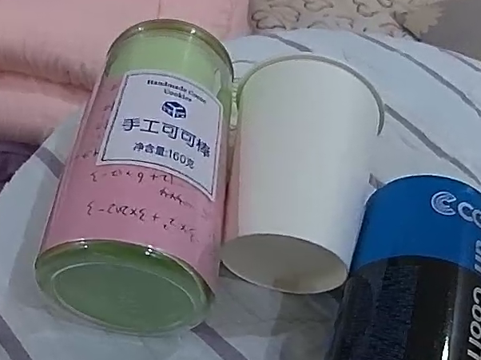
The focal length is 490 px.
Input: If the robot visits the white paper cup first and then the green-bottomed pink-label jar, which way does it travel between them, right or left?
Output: left
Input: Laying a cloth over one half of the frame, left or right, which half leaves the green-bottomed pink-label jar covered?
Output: left
